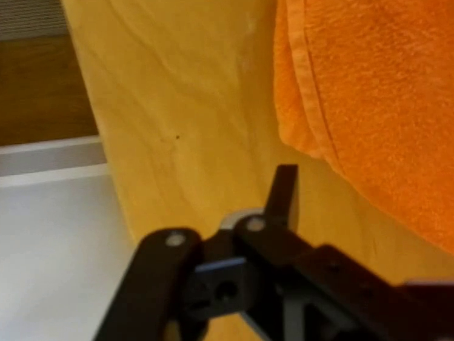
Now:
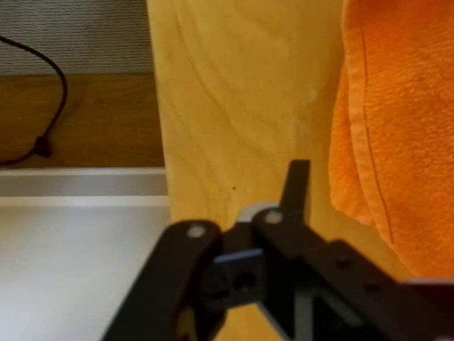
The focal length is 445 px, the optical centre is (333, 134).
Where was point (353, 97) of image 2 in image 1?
[293, 20]
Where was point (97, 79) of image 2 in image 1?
[12, 46]
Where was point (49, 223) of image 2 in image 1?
out of view
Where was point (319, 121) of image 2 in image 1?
[260, 53]
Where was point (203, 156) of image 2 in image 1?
[137, 106]
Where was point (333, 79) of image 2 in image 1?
[271, 5]
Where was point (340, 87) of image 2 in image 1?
[279, 12]
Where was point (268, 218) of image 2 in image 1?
on the gripper
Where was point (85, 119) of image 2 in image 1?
[6, 92]
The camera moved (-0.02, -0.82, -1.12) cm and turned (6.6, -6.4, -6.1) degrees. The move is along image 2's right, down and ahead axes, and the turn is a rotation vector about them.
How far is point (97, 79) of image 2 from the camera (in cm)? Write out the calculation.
In image 1: (12, 46)
Lens distortion: small
Without the rotation = (12, 46) rotated by (-6.6, 6.4, 6.1) degrees = (95, 74)
Disparity in y = 74 − 79 = -5 px, too small to triangulate
Depth ≈ 100.4 cm
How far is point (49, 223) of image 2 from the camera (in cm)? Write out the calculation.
In image 1: out of view, so can't triangulate
Depth ≈ 78.3 cm
